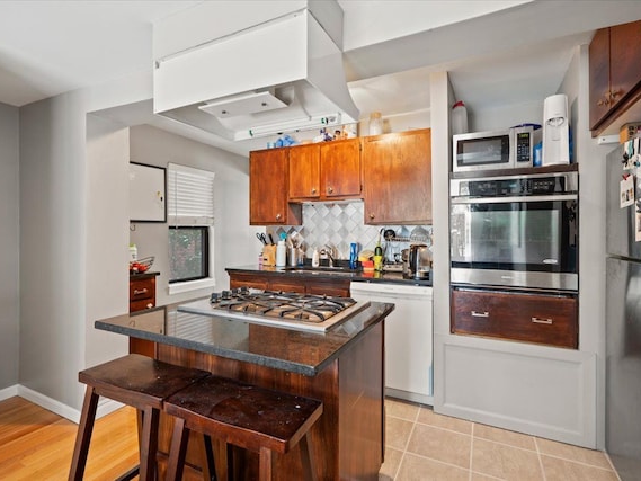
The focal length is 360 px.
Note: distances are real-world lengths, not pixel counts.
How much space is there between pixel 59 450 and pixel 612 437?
10.5ft

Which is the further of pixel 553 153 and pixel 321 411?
pixel 553 153

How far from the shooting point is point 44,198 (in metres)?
2.68

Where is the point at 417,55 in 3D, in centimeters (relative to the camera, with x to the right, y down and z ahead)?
(42, -80, 158)

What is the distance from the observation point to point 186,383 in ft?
4.52

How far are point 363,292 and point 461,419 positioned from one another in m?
1.10

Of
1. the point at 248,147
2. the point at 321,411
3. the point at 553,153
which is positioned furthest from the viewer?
the point at 248,147

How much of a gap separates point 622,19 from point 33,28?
2534mm

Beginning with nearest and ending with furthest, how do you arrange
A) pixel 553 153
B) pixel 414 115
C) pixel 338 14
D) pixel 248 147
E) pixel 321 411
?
pixel 321 411 → pixel 338 14 → pixel 553 153 → pixel 414 115 → pixel 248 147

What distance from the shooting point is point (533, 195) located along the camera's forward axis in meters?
2.34

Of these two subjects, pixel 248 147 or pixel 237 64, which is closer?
pixel 237 64

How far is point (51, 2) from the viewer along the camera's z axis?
5.07 ft

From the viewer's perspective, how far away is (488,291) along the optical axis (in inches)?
96.7

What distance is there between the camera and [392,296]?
2.75m

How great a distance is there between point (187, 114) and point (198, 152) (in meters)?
2.68

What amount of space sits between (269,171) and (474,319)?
2286 millimetres

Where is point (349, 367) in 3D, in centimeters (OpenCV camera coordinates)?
(11, 50, 142)

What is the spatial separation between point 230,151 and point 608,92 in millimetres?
3853

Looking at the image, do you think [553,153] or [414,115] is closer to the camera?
[553,153]

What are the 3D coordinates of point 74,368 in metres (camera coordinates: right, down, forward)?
(-1.73, 0.91, 2.51)

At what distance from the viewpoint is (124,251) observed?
107 inches

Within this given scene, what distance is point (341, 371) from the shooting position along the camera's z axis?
1.33 meters

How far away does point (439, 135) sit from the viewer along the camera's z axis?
8.57 feet
